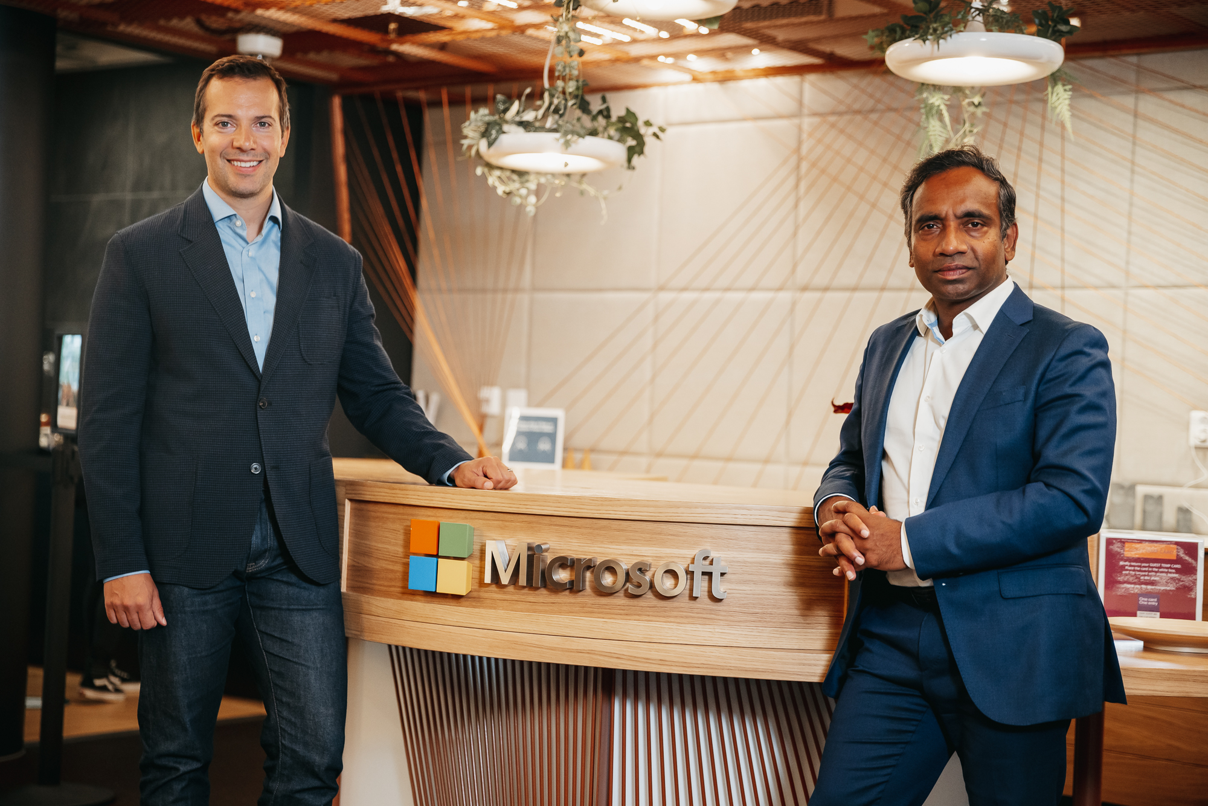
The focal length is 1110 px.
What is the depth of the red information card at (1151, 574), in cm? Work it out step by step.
Edge pixels: (1098, 577), (1204, 577)
True size: about 24.1 cm
Size in pixels = 1204 - 1098 = 106 px
Depth = focal length * true size / size in pixels = 1110 * 24.1 / 106 = 252.4 cm
